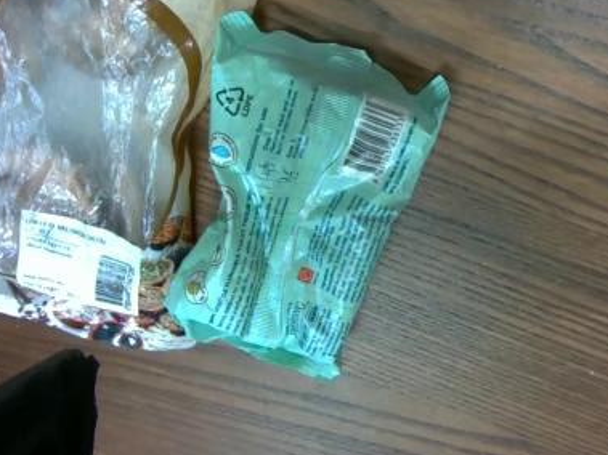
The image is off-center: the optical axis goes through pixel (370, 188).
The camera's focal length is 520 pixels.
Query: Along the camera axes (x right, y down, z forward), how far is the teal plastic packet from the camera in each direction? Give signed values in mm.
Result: (-15, -18, 169)
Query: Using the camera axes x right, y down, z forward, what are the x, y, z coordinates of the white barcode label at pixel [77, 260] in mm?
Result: (-118, 29, 208)
